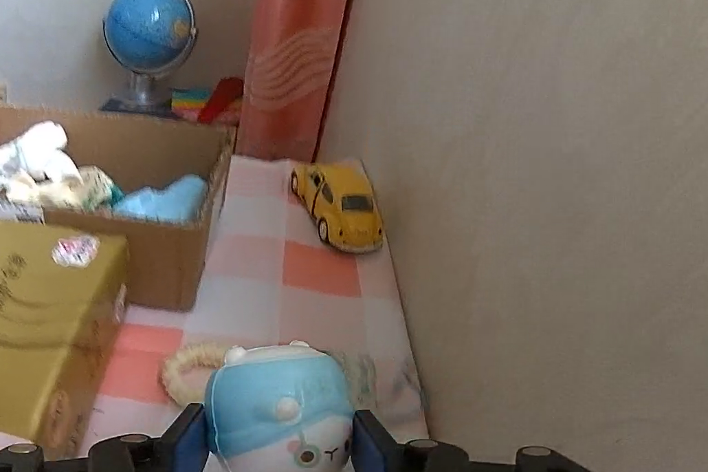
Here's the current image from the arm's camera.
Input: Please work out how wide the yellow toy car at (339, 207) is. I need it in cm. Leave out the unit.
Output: 5.3
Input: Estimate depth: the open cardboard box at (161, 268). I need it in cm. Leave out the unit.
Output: 28.6
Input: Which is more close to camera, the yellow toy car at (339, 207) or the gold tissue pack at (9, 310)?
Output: gold tissue pack
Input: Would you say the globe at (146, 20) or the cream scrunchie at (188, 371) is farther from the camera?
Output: globe
